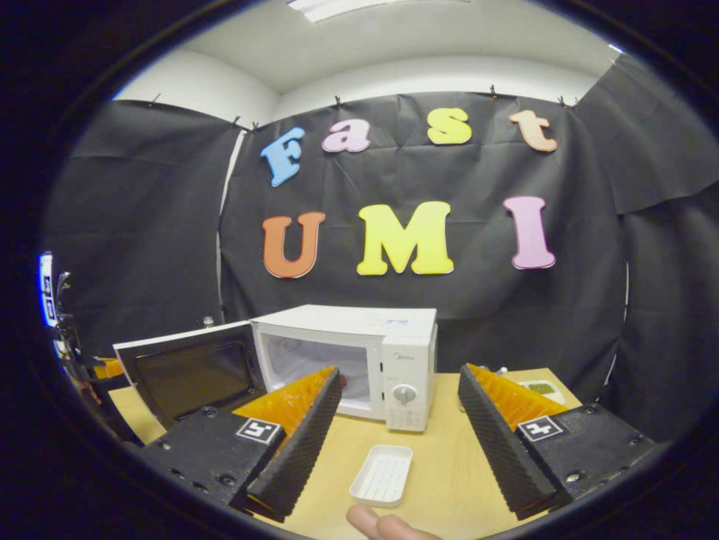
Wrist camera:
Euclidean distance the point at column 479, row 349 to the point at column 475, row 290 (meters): 0.248
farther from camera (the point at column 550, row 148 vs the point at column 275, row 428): point at column 550, row 148
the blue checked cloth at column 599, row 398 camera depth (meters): can't see any blue checked cloth
